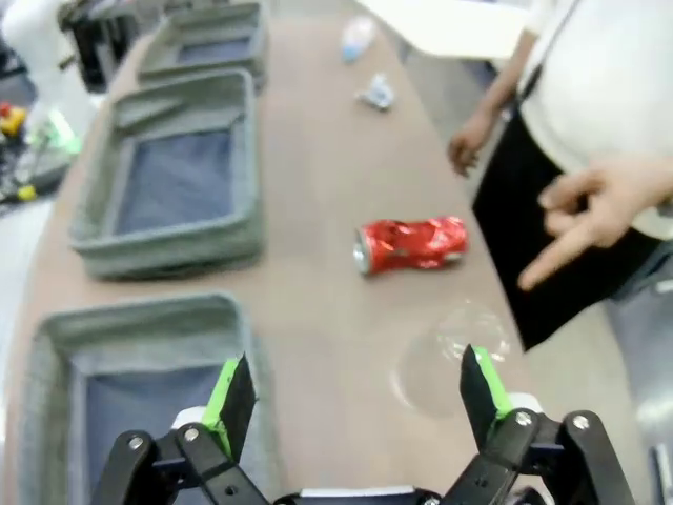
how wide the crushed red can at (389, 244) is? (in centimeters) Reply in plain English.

The crushed red can at (389, 244) is roughly 5.1 cm across.

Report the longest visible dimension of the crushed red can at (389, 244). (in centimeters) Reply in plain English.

The physical length of the crushed red can at (389, 244) comes to roughly 12.8 cm.

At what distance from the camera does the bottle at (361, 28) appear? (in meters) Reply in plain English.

Measured from the camera, the bottle at (361, 28) is 0.709 m away.

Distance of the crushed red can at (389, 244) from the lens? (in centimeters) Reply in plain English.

The z-distance from the camera to the crushed red can at (389, 244) is 40.2 cm.

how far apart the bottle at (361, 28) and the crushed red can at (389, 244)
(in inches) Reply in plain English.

The bottle at (361, 28) and the crushed red can at (389, 244) are 22.0 in apart.

